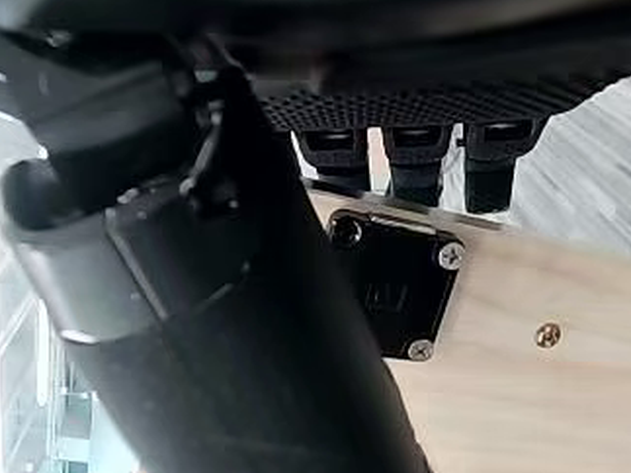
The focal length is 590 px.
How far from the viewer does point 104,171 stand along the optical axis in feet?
0.19

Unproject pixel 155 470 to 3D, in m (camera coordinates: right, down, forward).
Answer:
(-0.018, 0.026, 0.066)

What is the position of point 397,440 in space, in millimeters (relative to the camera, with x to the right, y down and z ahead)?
(10, 25, 70)

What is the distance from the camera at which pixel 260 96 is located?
7.3 cm

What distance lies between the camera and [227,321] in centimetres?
6.0

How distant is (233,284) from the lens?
0.06 meters

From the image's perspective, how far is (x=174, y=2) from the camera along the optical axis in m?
0.05

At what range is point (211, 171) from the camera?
58 mm

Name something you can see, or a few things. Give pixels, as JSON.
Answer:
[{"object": "black latch plate", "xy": [399, 288]}]

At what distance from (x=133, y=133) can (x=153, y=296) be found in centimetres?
1.5

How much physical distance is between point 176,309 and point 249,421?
1.4 centimetres

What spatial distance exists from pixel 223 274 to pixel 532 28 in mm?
36

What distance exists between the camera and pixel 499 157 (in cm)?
13.8

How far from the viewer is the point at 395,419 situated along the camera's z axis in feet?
0.23
